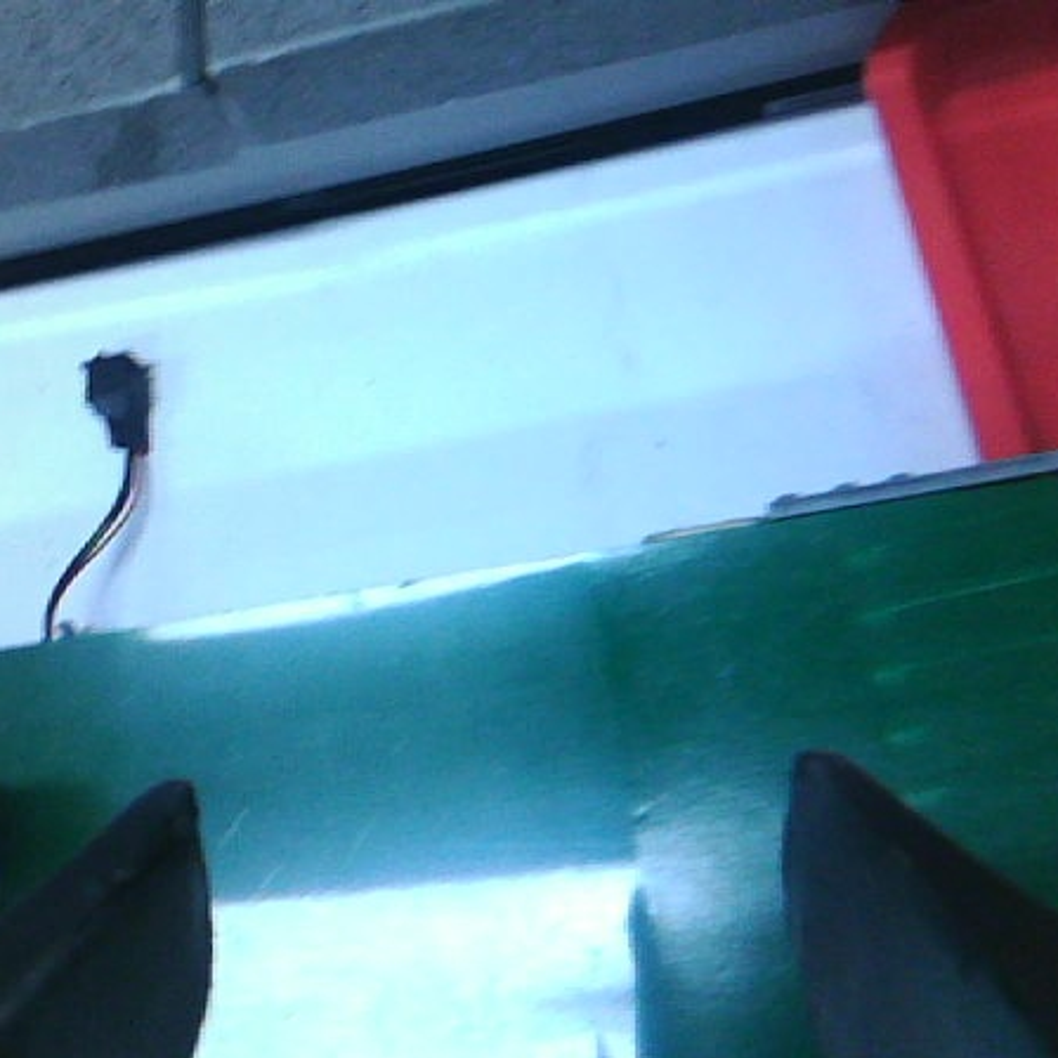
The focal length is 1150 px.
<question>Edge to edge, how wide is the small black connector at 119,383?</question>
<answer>0.8 inches</answer>
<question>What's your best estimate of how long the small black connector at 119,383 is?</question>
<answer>1.4 inches</answer>
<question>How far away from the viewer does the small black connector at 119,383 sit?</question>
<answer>16.6 inches</answer>
